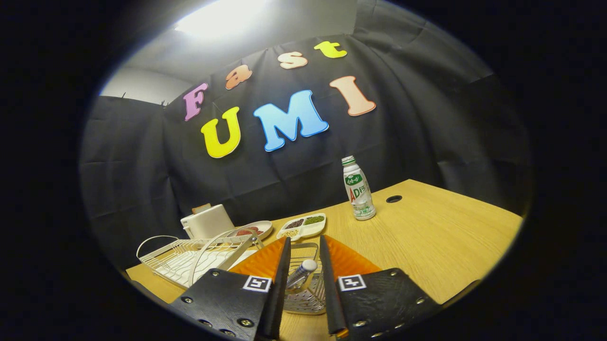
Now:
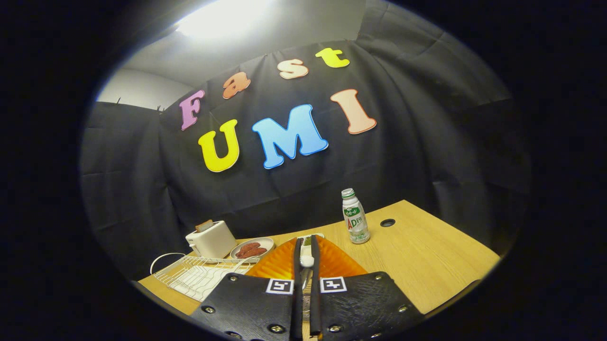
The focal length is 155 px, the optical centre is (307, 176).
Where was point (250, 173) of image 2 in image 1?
[251, 157]
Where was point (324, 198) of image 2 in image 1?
[326, 180]
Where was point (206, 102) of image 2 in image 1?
[209, 93]
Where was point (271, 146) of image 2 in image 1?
[272, 129]
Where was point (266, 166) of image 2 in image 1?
[267, 148]
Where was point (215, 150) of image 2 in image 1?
[216, 137]
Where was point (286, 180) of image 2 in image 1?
[287, 162]
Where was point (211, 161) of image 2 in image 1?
[213, 148]
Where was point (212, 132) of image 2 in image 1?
[215, 120]
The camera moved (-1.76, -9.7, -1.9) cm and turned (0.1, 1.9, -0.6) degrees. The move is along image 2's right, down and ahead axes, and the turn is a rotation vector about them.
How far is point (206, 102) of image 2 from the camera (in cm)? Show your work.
In image 1: (209, 93)
Lens distortion: too large to triangulate
Depth ~ 77.6 cm
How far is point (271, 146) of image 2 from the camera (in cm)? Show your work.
In image 1: (272, 129)
Lens distortion: too large to triangulate
Depth ~ 75.0 cm
